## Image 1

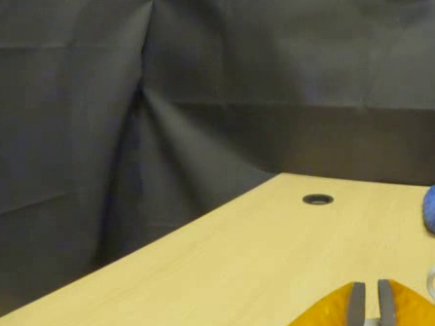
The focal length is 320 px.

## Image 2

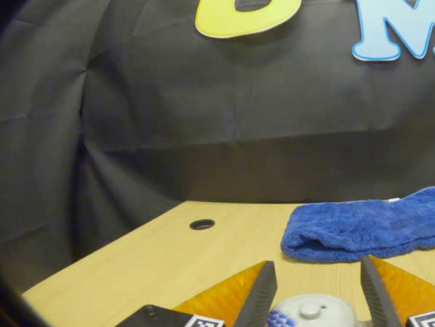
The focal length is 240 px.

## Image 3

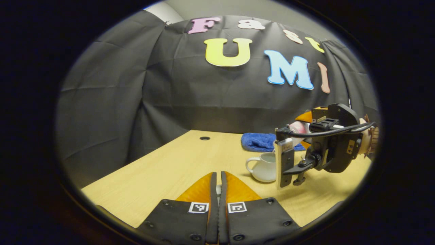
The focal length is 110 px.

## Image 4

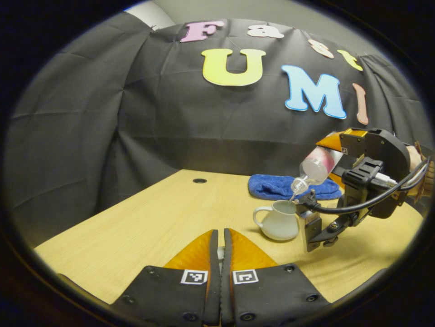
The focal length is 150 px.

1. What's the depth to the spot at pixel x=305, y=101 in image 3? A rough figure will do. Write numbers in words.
Fifty-seven centimetres.
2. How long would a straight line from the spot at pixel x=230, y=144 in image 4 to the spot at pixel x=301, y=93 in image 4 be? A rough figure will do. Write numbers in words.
Fifty centimetres.
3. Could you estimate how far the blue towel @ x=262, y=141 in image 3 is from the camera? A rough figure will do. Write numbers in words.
Forty-eight centimetres.
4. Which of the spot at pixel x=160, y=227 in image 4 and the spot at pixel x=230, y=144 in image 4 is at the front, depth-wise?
The spot at pixel x=160, y=227 in image 4.
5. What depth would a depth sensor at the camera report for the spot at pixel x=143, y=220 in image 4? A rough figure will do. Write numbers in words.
Twenty-seven centimetres.
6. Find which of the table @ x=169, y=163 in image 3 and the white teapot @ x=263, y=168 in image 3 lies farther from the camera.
The table.
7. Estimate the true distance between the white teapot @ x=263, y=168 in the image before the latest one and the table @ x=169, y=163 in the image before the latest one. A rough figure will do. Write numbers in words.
Twenty-eight centimetres.
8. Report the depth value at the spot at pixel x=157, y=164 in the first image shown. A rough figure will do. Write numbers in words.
Ninety centimetres.
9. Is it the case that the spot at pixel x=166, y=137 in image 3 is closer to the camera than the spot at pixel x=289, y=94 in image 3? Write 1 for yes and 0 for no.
0
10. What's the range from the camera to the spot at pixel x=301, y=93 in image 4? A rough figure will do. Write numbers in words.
Fifty-seven centimetres.
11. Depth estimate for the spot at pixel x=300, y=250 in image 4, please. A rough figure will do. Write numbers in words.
Nineteen centimetres.
